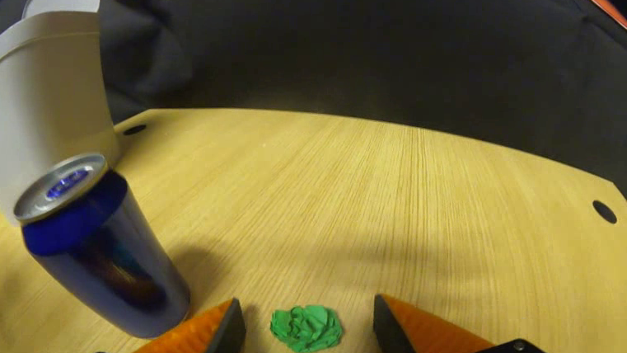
1. The desk at column 429, row 227 and the surface at column 156, row 25: which of them is farther from the lens?
The surface at column 156, row 25 is more distant.
2. The surface at column 363, row 106 and the surface at column 381, row 212: which of them is farther from the lens?
The surface at column 363, row 106 is more distant.
3. The surface at column 377, row 91 and the surface at column 202, row 152: which of them is farther from the lens?
The surface at column 377, row 91 is more distant.
4. how far the desk at column 429, row 227 from the surface at column 156, row 25
Straight line: 58.6cm.
5. Quick check: how far is the surface at column 381, row 212 from the surface at column 287, row 33?
35.7cm or so.
6. i need the depth for the surface at column 465, row 98
It's about 34.6cm away.
7. Can you estimate how far the surface at column 202, row 152 is from the surface at column 465, row 98?
Best guess: 40.5cm.
8. what is distance between the surface at column 363, row 106 and the surface at column 377, row 91
4.4cm
